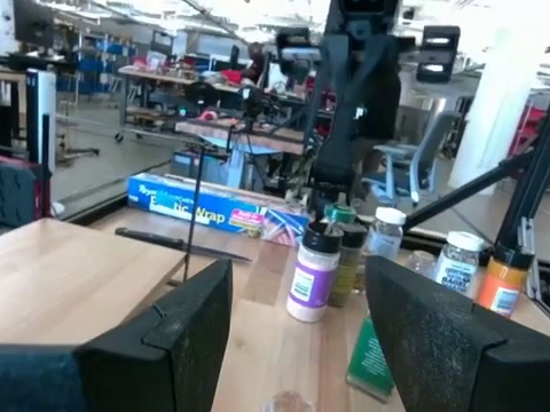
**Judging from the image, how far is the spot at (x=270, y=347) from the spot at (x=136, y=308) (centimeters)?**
roughly 14.0 cm

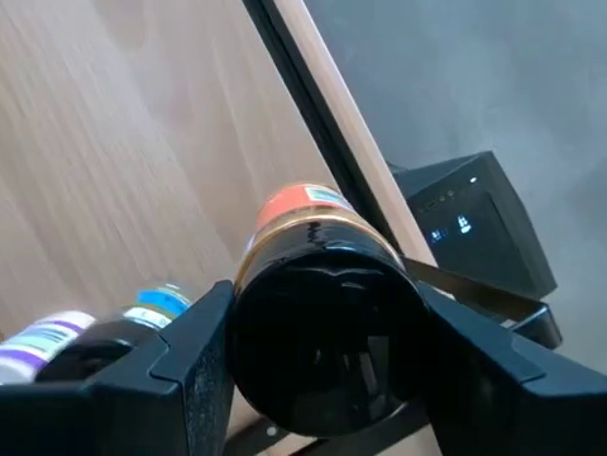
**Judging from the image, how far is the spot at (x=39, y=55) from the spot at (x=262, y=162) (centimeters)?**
roughly 12.8 cm

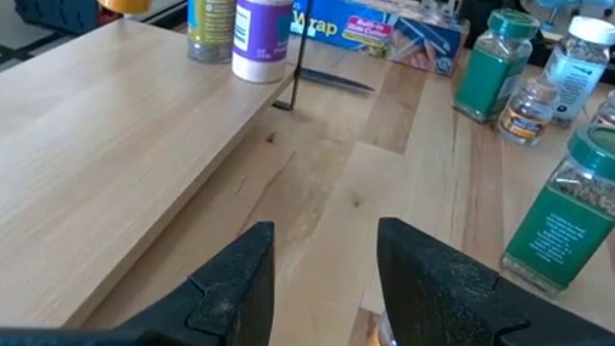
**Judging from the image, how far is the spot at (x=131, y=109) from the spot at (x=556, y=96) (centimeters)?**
roughly 38.9 cm

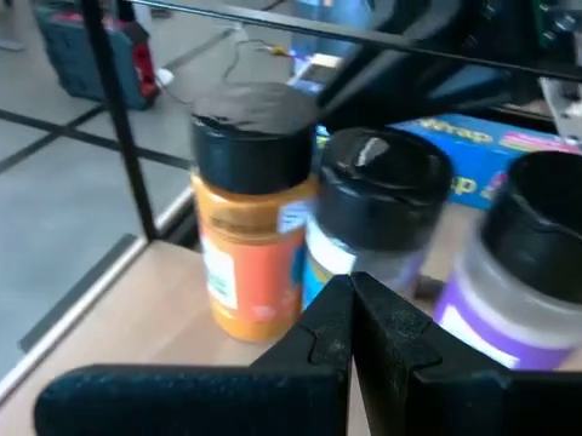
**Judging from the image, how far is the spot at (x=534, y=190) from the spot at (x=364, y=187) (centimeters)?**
roughly 4.6 cm

